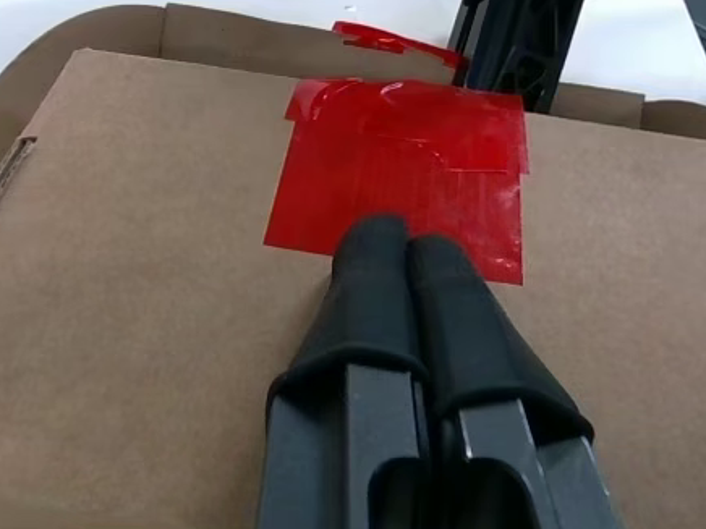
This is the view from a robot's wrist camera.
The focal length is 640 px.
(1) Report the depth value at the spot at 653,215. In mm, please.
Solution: 119 millimeters
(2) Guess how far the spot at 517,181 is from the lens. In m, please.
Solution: 0.121 meters
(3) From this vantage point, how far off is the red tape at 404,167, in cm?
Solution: 12.1 centimeters
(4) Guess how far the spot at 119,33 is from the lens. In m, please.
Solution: 0.165 meters
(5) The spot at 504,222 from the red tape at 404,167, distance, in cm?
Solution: 2.2 centimeters
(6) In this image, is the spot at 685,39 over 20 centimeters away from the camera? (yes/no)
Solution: yes
